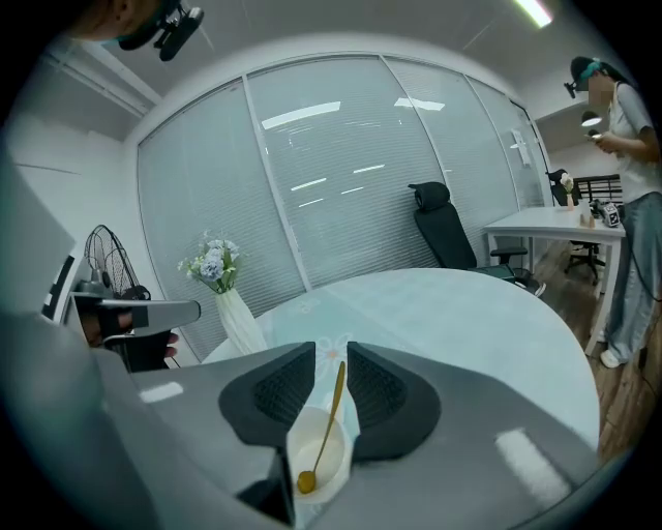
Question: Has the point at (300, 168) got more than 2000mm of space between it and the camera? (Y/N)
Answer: N.

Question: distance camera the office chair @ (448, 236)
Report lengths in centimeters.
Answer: It's roughly 73.1cm from the lens.

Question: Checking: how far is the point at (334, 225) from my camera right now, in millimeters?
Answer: It's roughly 844mm from the lens.

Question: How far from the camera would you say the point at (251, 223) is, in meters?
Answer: Estimated at 0.815m.

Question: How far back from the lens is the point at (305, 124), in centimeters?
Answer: Looks like 73.5cm.

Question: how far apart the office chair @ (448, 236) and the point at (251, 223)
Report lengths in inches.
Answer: I get 43.0in.

